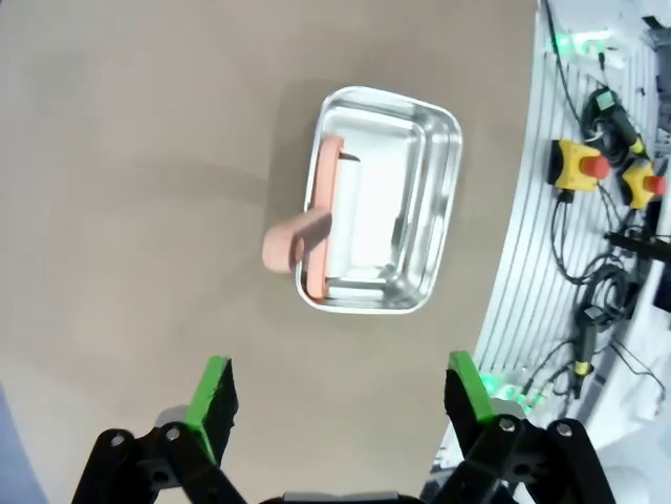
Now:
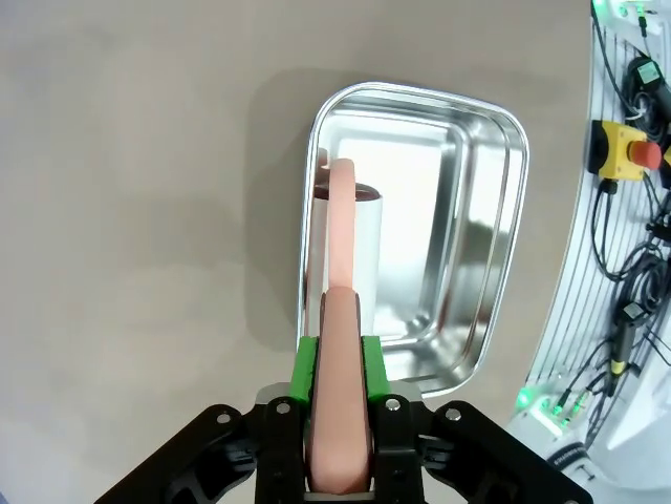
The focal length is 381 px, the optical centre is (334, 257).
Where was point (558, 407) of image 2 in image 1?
[521, 396]
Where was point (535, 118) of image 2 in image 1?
[480, 124]
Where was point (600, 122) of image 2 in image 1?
[558, 141]
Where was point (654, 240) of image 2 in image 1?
[615, 252]
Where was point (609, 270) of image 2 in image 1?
[570, 274]
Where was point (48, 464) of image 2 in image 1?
[70, 378]
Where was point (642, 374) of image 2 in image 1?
[607, 381]
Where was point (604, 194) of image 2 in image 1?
[562, 204]
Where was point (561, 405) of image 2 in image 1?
[524, 394]
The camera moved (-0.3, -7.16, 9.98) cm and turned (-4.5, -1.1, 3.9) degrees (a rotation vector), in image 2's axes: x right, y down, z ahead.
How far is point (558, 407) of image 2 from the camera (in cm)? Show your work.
Match in image 1: (521, 396)
Lens distortion: too large to triangulate
Depth by eye ≈ 55.0 cm
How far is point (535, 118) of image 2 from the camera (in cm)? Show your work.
Match in image 1: (480, 124)
Lens distortion: too large to triangulate
Depth by eye ≈ 24.9 cm
